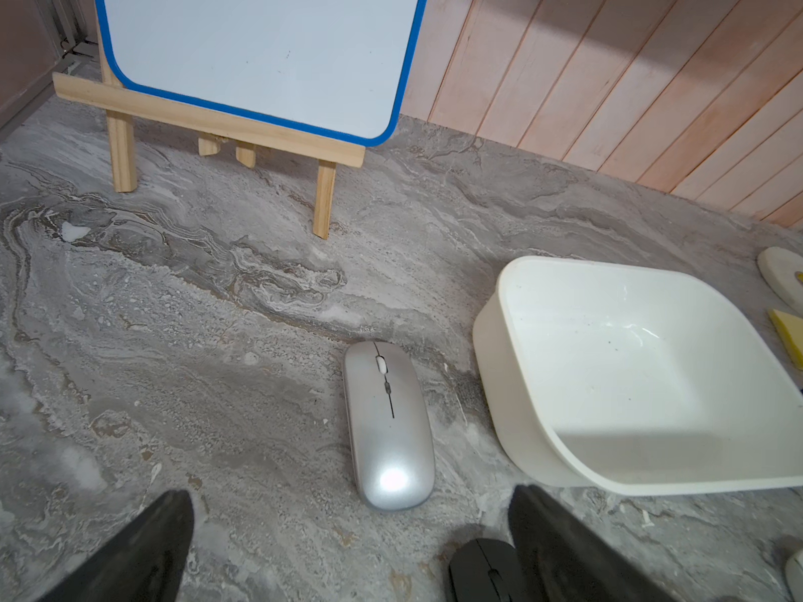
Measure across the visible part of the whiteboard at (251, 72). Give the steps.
True size ≈ 20.9 cm
Edge pixels: (115, 72), (407, 72)
Size in the image = 407 - 115 = 292 px
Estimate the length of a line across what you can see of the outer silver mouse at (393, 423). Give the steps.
True size ≈ 5.3 cm
Edge pixels: (350, 429), (428, 420)
Size in the image = √((428 - 350)² + (429 - 420)²) = 79 px
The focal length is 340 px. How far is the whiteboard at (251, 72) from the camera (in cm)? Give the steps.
Depth = focal length × true size / size in the image = 340 × 20.9 / 292 = 24.3 cm
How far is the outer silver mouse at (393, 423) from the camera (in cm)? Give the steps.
Depth = focal length × true size / size in the image = 340 × 5.3 / 79 = 22.8 cm
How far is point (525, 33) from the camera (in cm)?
40.5
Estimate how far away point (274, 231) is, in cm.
31.6
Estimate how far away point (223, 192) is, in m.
0.327
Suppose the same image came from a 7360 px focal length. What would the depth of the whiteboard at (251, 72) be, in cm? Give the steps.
Depth = focal length × true size / size in the image = 7360 × 20.9 / 292 = 526.8 cm
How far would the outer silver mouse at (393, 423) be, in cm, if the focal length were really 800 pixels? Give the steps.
Depth = focal length × true size / size in the image = 800 × 5.3 / 79 = 53.7 cm
